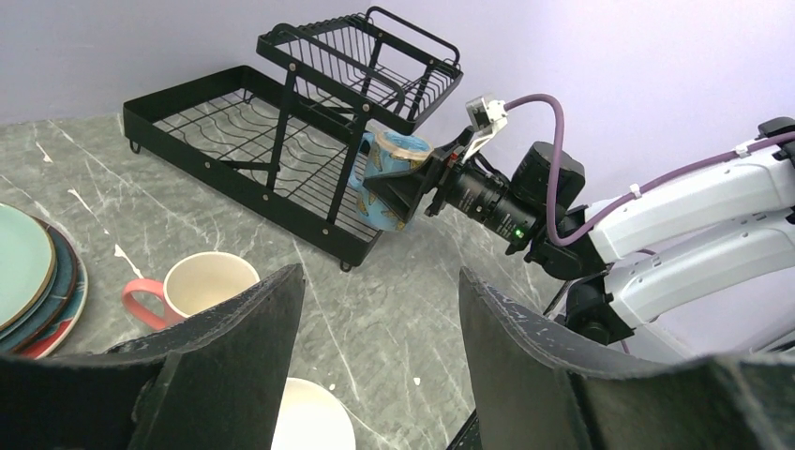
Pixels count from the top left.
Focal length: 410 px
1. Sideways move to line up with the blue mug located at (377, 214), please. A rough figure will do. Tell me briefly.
It's 22mm left.
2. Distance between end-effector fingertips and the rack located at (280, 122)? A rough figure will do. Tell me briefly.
395mm, roughly.
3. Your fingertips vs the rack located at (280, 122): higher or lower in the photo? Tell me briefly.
The fingertips are lower in the photo.
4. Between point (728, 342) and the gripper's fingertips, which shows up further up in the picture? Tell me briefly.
The gripper's fingertips are further up in the picture.
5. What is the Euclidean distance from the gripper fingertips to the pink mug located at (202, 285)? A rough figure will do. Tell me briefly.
Close to 317mm.
